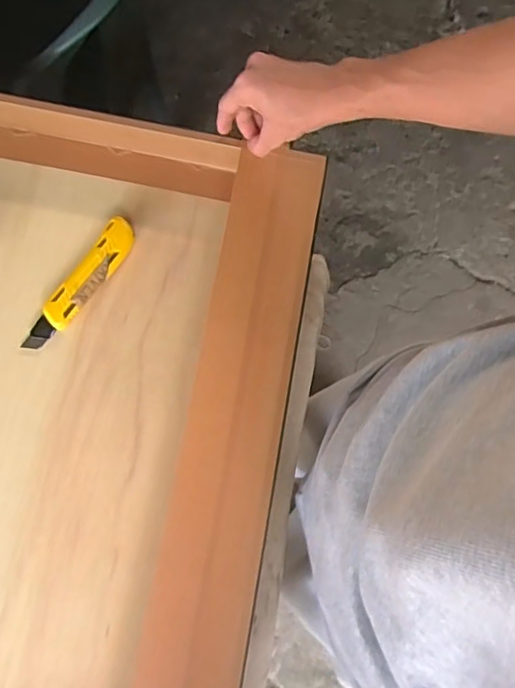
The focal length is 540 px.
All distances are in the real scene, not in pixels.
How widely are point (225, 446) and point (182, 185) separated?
29.2cm

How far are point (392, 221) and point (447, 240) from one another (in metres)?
0.158

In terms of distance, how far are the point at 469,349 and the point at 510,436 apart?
0.099 m

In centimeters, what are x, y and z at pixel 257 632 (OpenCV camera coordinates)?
(0.0, 27.6, 51.9)

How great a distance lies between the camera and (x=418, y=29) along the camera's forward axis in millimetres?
1574

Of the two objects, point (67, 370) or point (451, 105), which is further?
point (67, 370)

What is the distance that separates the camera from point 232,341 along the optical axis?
1.687 feet

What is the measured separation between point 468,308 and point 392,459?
118.5 cm

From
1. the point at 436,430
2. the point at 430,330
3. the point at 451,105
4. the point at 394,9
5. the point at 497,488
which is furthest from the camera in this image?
the point at 394,9

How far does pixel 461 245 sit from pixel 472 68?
3.789 ft

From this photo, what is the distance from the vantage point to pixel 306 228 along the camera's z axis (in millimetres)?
554

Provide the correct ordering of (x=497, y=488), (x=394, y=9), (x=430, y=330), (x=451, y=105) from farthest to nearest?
(x=394, y=9) > (x=430, y=330) > (x=451, y=105) > (x=497, y=488)

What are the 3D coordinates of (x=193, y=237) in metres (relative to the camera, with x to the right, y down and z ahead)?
(-0.068, -0.113, 0.579)

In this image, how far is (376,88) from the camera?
1.407 feet

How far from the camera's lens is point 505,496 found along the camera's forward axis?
221mm

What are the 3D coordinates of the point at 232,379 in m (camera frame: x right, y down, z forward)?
(-0.023, 0.033, 0.507)

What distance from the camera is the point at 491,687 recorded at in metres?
0.246

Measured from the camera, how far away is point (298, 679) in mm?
1216

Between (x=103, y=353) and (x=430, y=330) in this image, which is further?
(x=430, y=330)

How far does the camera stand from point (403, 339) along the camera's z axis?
4.545 feet

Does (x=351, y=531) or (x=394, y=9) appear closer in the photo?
(x=351, y=531)

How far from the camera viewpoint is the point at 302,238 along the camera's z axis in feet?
1.811

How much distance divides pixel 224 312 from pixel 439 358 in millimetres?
221
